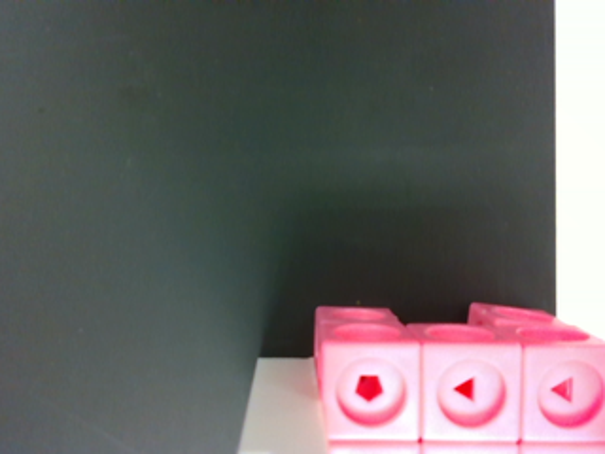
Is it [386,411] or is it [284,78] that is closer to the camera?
[386,411]

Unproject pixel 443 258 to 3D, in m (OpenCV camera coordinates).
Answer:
(0.037, 0.009, 0.153)

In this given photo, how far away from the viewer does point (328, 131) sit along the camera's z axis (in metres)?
0.152

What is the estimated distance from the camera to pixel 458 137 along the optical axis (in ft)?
0.501

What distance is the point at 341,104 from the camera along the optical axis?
151 millimetres

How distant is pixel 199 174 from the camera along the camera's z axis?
0.151 m

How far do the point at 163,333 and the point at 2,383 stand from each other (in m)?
0.043

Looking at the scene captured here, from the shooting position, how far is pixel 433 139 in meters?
0.153

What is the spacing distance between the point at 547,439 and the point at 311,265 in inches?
2.64

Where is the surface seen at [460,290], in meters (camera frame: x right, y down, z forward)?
(0.041, 0.017, 0.154)

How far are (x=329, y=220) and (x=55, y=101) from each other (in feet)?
0.250

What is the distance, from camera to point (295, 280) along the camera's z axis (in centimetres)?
15.2

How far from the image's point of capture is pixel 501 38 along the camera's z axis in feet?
0.500

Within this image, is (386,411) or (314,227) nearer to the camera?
(386,411)

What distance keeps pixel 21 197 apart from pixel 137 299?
0.039 m

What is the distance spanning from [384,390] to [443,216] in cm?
5.7

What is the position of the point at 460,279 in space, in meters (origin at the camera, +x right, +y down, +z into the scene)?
(0.041, 0.014, 0.154)

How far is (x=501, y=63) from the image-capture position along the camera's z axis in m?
0.153

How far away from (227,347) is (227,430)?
0.071 feet

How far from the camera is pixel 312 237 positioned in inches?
5.99
